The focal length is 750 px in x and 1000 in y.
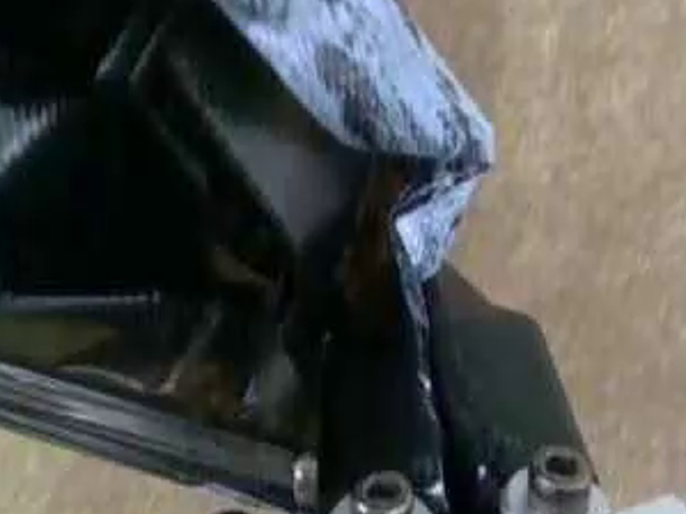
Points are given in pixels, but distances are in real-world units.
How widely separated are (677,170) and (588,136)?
4.7 cm

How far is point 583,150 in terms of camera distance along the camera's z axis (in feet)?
1.288

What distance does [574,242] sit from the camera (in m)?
0.380

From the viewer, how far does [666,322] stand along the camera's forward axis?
368 millimetres

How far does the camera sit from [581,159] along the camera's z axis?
0.391 m

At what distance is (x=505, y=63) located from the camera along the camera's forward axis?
0.407 m

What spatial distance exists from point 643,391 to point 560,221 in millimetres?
74

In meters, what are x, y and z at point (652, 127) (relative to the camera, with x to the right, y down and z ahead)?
(0.162, -0.051, 0.394)

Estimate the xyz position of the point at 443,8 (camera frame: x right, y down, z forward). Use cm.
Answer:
(5.5, -10.3, 41.7)

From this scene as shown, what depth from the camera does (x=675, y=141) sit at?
0.392 metres

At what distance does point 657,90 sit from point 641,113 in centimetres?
1.4

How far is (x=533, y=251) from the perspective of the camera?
380 millimetres

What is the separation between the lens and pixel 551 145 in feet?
1.292

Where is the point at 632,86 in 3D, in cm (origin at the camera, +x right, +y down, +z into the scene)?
(15.4, -6.8, 40.1)

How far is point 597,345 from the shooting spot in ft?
1.200
